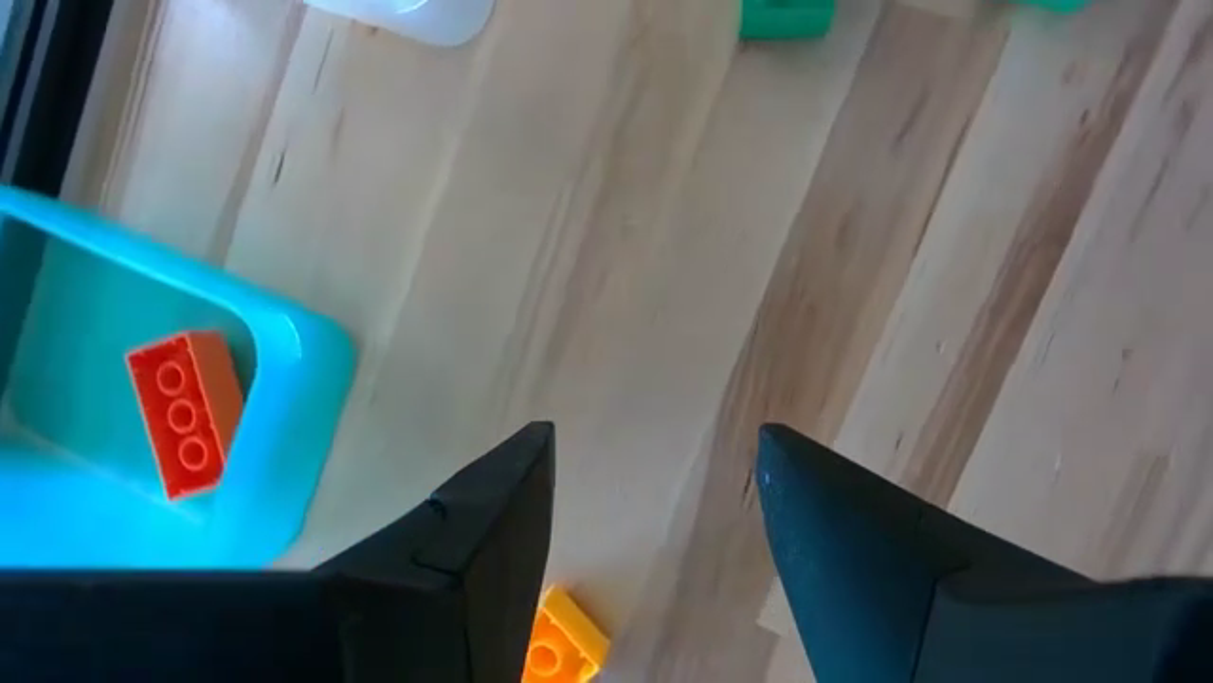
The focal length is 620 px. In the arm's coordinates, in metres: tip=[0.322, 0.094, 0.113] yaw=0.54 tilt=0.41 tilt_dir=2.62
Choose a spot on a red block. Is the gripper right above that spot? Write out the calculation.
Red block: at (182, 372)
Spot straight below the gripper: (706, 399)
Error right in the image ≈ -0.207 m
Error up in the image ≈ 0.010 m
Image right, in the arm's axes = (cos(yaw), sin(yaw)) = (cos(0.54), sin(0.54)) = (0.858, 0.514)
Image up, in the arm's axes = (-sin(yaw), cos(yaw)) = (-0.514, 0.858)
Move = error right × image right + error up × image up = -0.207 × (0.858, 0.514) + 0.010 × (-0.514, 0.858) = (-0.183, -0.098) m
New position = tip + move = (0.322, 0.094) + (-0.183, -0.098) = (0.139, -0.004) m
Distance to move = √((-0.183)² + (-0.098)²) = 0.208 m
Lined up (within 0.02 m)? 0.208 ≥ 0.02, so no
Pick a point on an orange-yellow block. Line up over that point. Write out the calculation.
Orange-yellow block: at (565, 653)
Spot straight below the gripper: (706, 399)
Error right in the image ≈ -0.050 m
Error up in the image ≈ -0.093 m
Image right, in the arm's axes = (cos(yaw), sin(yaw)) = (cos(0.54), sin(0.54)) = (0.858, 0.514)
Image up, in the arm's axes = (-sin(yaw), cos(yaw)) = (-0.514, 0.858)
Move = error right × image right + error up × image up = -0.050 × (0.858, 0.514) + (-0.093) × (-0.514, 0.858) = (0.005, -0.105) m
New position = tip + move = (0.322, 0.094) + (0.005, -0.105) = (0.327, -0.011) m
Distance to move = √(0.005² + (-0.105)²) = 0.105 m
Lined up before the move (within 0.02 m)? 0.105 ≥ 0.02, so no
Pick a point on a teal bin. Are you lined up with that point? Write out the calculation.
Teal bin: at (103, 293)
Spot straight below the gripper: (706, 399)
Error right in the image ≈ -0.274 m
Error up in the image ≈ 0.045 m
Image right, in the arm's axes = (cos(yaw), sin(yaw)) = (cos(0.54), sin(0.54)) = (0.858, 0.514)
Image up, in the arm's axes = (-sin(yaw), cos(yaw)) = (-0.514, 0.858)
Move = error right × image right + error up × image up = -0.274 × (0.858, 0.514) + 0.045 × (-0.514, 0.858) = (-0.258, -0.102) m
New position = tip + move = (0.322, 0.094) + (-0.258, -0.102) = (0.064, -0.008) m
Distance to move = √((-0.258)² + (-0.102)²) = 0.277 m
Lined up (within 0.02 m)? 0.277 ≥ 0.02, so no
